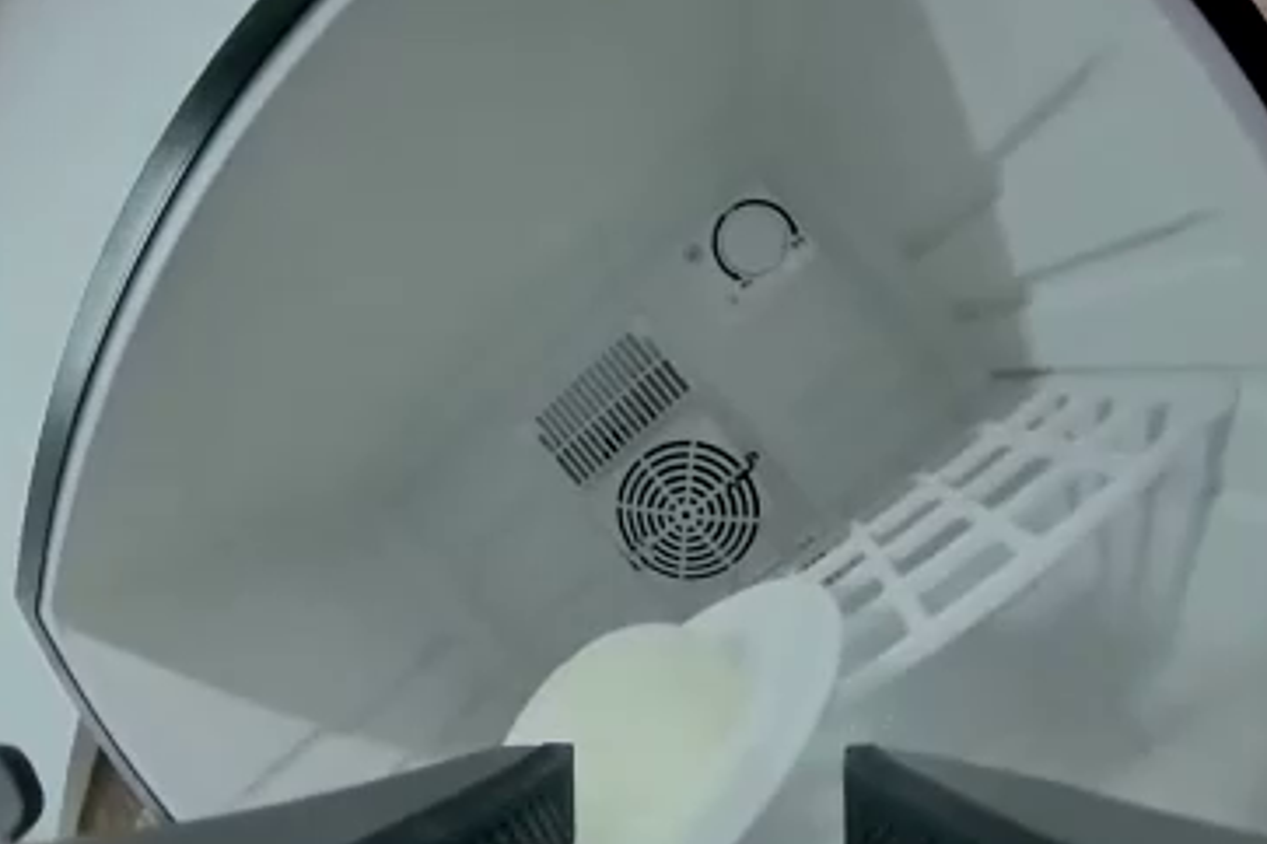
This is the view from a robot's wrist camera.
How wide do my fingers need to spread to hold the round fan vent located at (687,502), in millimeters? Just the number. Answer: 81
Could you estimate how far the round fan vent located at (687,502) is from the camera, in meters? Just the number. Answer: 0.292
